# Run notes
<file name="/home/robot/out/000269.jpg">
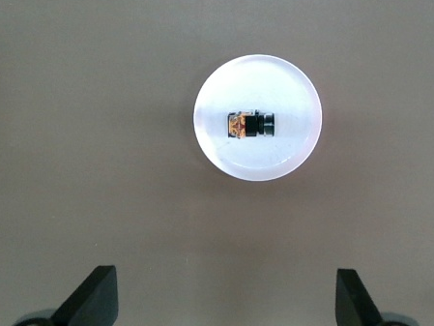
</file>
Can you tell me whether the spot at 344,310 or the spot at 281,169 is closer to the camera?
the spot at 344,310
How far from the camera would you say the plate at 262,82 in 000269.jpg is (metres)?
about 0.533 m
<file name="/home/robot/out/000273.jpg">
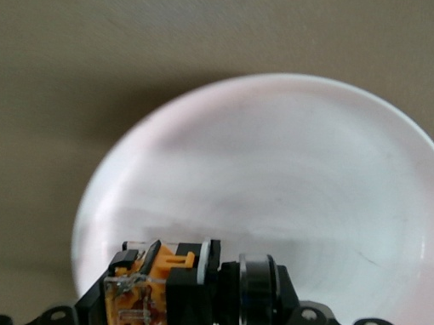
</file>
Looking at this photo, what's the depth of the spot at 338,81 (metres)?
about 0.147 m
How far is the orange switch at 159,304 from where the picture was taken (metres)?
about 0.120 m
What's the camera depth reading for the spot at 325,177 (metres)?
about 0.157 m
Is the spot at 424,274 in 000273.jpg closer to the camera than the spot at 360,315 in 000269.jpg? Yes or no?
no
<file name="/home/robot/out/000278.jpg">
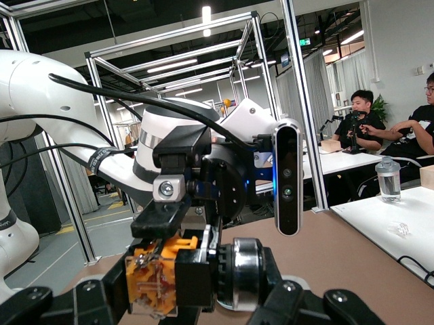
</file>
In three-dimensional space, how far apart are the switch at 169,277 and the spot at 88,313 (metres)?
about 0.040 m
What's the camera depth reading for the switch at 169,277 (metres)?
about 0.123 m
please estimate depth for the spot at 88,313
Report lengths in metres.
about 0.089 m
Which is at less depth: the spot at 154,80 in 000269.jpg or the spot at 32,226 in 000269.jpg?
the spot at 154,80 in 000269.jpg
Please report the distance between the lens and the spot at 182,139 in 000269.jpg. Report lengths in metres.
about 0.570 m
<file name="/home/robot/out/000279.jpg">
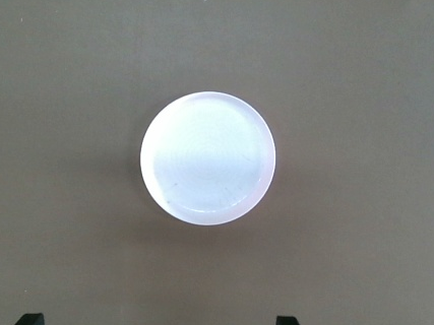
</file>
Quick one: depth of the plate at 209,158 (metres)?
about 0.555 m
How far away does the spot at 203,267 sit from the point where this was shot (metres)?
about 0.587 m
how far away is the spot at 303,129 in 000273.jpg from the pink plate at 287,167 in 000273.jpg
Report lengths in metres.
about 0.020 m
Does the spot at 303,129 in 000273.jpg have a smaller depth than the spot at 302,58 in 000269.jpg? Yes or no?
yes
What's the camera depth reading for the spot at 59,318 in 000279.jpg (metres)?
about 0.582 m
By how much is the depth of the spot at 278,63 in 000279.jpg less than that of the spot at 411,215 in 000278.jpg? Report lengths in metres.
0.472 m
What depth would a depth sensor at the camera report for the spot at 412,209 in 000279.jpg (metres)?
about 0.599 m
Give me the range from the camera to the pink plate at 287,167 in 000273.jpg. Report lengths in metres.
about 0.155 m
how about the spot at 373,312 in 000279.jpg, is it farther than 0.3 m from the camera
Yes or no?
yes
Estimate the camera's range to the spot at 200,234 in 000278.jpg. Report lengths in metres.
about 0.140 m
